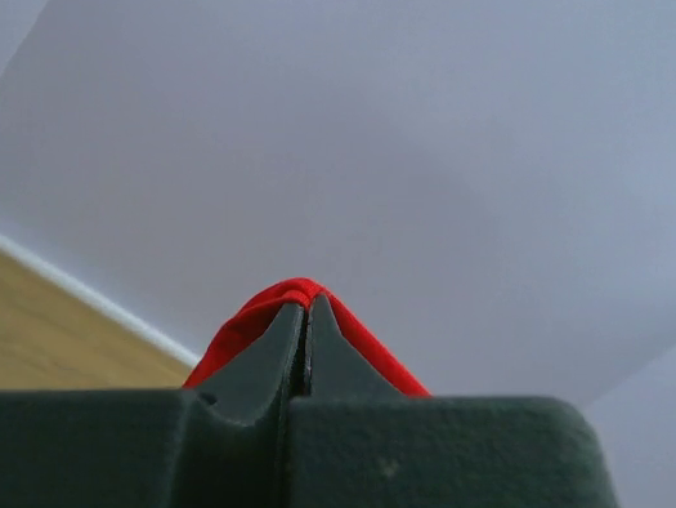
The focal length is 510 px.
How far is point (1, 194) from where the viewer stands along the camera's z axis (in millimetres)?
763

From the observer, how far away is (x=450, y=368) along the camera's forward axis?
1005 millimetres

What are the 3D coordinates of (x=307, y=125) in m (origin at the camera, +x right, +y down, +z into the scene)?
(-0.046, -0.191, 0.747)

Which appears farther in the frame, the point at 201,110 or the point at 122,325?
the point at 122,325

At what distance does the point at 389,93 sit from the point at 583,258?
0.457m

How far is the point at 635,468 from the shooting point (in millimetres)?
992

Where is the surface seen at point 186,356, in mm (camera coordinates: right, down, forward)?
(-283, 190, 935)

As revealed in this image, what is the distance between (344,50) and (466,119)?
0.683 feet

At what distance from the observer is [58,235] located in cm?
80.6

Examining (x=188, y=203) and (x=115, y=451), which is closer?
(x=115, y=451)

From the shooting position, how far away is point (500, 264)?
0.889 m

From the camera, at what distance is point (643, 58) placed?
70.8 centimetres

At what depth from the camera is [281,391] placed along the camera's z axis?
8.1 centimetres

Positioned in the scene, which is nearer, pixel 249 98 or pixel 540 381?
pixel 249 98

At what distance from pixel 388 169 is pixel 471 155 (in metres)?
0.131

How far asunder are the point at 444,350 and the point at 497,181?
1.152 ft

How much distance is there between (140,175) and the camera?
2.519ft

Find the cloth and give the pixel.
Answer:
(301, 294)
